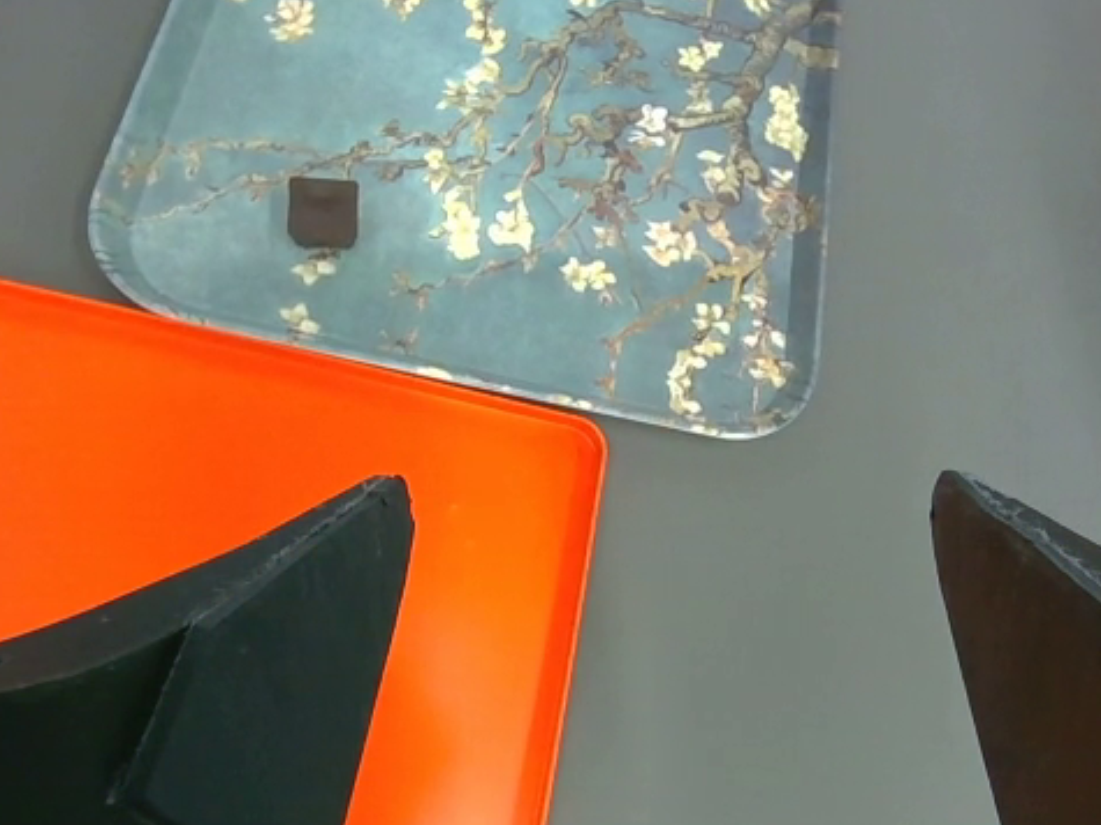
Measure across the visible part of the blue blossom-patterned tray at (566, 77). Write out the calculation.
Physical size ≈ 32.1 cm
Edges: (136, 88), (823, 132)
Size in pixels = √((823 − 136)² + (132 − 88)²) = 688 px
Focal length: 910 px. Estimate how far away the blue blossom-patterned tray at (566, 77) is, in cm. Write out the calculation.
Depth = focal length × physical size ÷ size in pixels = 910 × 32.1 ÷ 688 = 42.5 cm
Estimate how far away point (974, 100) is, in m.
0.526
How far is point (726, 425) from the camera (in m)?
0.408
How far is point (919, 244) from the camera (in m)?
0.479
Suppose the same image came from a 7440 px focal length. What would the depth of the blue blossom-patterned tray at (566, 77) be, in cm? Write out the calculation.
Depth = focal length × physical size ÷ size in pixels = 7440 × 32.1 ÷ 688 = 347.1 cm
